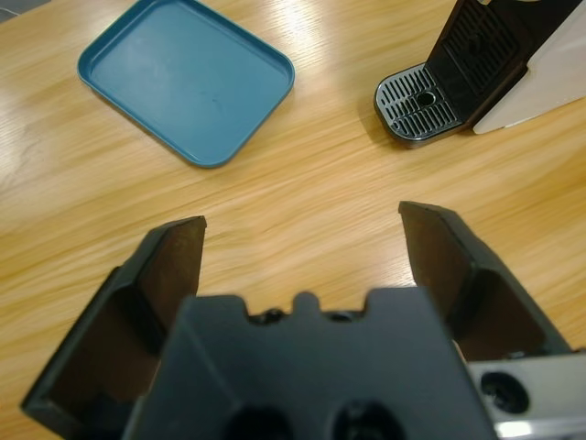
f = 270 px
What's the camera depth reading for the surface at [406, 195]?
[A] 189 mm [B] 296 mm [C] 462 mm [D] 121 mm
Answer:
[B]
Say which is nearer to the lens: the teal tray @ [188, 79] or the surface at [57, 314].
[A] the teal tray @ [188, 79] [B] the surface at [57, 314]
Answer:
[B]
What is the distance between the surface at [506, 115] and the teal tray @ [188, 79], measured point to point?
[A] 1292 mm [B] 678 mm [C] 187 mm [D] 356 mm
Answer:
[D]
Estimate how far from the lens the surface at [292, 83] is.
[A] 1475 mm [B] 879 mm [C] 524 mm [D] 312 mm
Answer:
[D]
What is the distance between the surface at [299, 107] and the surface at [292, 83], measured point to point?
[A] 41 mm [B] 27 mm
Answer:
[B]
